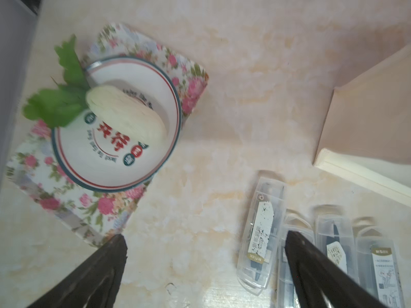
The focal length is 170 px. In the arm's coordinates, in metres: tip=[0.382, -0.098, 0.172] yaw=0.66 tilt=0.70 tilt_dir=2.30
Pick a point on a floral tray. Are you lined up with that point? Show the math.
Floral tray: pixel (104, 208)
Where the gripper would land if lowered straight down: (210, 211)
Offset right in the image ≈ -0.159 m
Offset up in the image ≈ 0.004 m
Image right, in the arm's axes = (cos(yaw), sin(yaw)) = (cos(0.66), sin(0.66)) = (0.790, 0.613)
Image up, in the arm's axes = (-sin(yaw), cos(yaw)) = (-0.613, 0.790)
Move = offset right × image right + offset up × image up = -0.159 × (0.790, 0.613) + 0.004 × (-0.613, 0.790) = (-0.128, -0.094) m
Target = tip + move = (0.382, -0.098) + (-0.128, -0.094) = (0.254, -0.192) m
Distance to move = √((-0.128)² + (-0.094)²) = 0.159 m
Lined up (within 0.02 m)? 0.159 ≥ 0.02, so no
